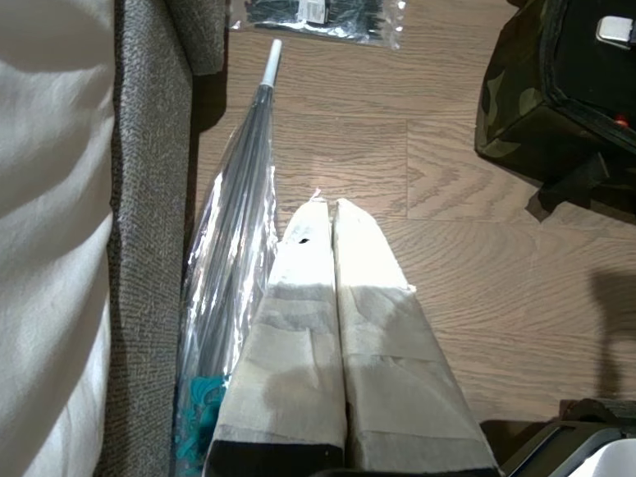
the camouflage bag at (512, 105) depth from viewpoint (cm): 61
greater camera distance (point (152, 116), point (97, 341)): point (152, 116)
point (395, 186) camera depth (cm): 68
